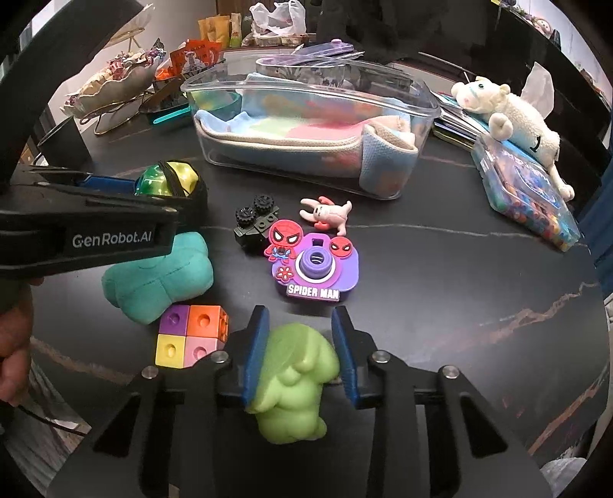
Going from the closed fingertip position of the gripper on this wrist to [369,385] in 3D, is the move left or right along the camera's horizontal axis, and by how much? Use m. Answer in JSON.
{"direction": "right", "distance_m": 0.021}

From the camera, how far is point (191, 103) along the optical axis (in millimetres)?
179

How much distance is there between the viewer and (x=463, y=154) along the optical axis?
0.897 ft

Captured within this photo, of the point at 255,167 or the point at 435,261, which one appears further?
the point at 255,167

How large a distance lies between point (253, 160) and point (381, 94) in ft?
0.587

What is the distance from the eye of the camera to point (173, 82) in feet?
0.906

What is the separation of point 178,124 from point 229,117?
0.382ft

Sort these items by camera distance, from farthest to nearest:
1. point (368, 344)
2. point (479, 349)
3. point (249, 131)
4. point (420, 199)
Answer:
point (249, 131), point (420, 199), point (479, 349), point (368, 344)

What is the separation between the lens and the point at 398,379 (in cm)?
6.1

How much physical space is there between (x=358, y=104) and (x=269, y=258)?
8.68 inches

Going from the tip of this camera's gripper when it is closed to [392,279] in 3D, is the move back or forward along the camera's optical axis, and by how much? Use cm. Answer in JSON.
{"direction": "forward", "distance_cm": 3.2}

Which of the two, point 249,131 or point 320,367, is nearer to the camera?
point 320,367

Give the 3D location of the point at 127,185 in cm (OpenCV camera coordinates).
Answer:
(-13.3, -4.9, 14.1)

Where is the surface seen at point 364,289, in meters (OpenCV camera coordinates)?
(0.045, 0.028, 0.157)

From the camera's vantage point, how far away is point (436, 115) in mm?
126

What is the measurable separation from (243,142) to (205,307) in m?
0.152

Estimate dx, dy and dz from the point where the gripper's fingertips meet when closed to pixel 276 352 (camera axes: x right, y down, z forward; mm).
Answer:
(-11, 7, -36)

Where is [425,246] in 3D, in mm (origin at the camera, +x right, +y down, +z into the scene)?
(105, -2, 178)

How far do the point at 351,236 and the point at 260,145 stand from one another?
0.372ft

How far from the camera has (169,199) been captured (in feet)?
0.405

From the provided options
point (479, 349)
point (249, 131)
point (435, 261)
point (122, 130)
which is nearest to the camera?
point (479, 349)

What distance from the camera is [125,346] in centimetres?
12.6

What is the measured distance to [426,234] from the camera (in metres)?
0.185

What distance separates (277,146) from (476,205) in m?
0.224

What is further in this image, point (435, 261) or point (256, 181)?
point (256, 181)

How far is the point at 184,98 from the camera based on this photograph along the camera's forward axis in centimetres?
30.9

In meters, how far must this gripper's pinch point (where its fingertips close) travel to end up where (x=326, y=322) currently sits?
0.024
